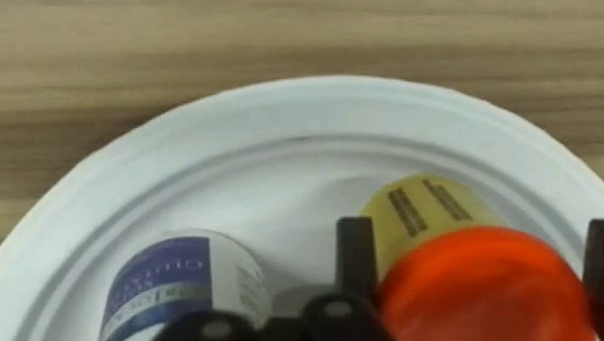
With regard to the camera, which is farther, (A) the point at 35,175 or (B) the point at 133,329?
(A) the point at 35,175

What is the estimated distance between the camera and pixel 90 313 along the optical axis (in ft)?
0.76

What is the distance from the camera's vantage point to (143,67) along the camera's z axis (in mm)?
221

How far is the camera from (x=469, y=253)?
0.519ft

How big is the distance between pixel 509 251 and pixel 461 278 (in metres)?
0.01

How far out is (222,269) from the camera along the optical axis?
0.682ft

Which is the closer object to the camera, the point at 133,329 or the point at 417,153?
the point at 133,329

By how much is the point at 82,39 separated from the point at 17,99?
24 mm

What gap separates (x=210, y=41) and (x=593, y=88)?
11.6cm

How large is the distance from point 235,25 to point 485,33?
2.86 inches

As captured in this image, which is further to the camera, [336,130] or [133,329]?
[336,130]

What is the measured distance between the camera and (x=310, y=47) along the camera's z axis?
0.23 meters

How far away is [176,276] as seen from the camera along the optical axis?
0.20m

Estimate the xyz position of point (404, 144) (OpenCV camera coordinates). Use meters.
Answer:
(0.028, -0.007, 0.214)

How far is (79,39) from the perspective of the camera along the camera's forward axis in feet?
0.71

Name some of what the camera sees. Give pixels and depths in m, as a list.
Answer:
- lid [494,338]: 0.162 m

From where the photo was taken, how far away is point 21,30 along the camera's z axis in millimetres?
215

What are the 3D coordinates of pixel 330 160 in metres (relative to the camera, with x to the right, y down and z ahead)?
(0.008, -0.003, 0.222)
